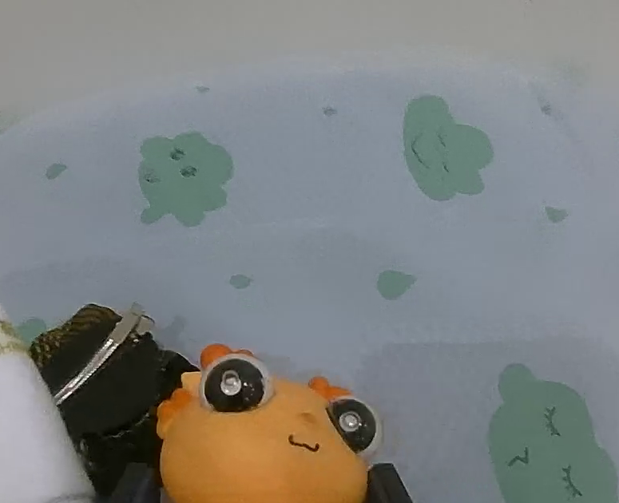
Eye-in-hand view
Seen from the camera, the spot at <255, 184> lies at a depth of 8.5 inches.
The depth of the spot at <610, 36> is 9.8 inches.
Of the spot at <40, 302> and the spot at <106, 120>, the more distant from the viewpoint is the spot at <106, 120>.
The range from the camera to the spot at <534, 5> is 9.5 inches.
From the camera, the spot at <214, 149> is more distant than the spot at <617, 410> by 3.8 inches.
